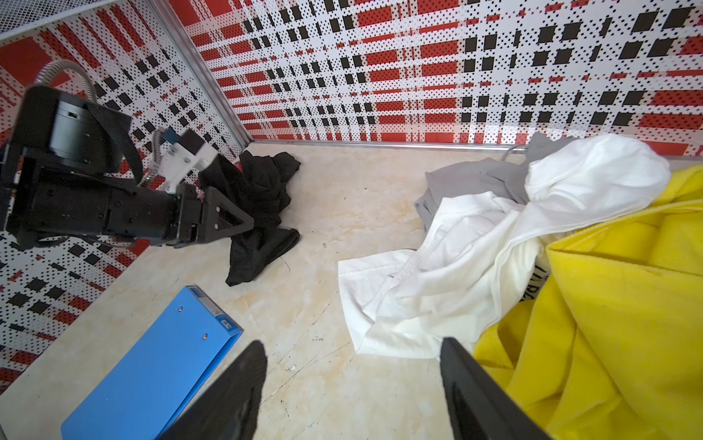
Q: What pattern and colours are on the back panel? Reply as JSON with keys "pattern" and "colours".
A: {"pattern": "plaid-like checks", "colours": ["red", "white", "black"]}
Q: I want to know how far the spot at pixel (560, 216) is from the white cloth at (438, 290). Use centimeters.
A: 11.9
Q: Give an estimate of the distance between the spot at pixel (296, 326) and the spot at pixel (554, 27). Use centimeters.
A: 57.8
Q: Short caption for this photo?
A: Robot workspace with scattered fabrics
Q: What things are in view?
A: Robot arm and gripper, several cloths, blue binder, perforated panels
